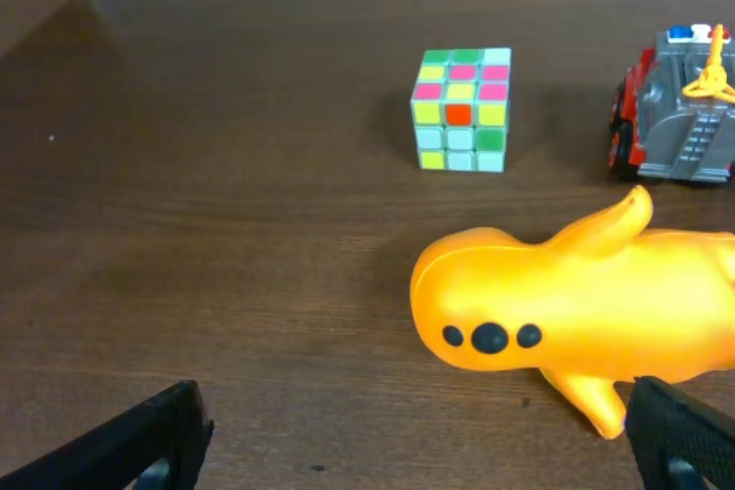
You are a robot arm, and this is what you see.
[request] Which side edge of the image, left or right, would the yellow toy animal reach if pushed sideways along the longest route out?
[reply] left
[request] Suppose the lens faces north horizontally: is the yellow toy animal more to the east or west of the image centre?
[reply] east
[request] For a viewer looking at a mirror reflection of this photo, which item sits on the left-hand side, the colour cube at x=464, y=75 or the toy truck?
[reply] the toy truck
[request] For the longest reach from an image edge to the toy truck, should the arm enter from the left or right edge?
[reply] left
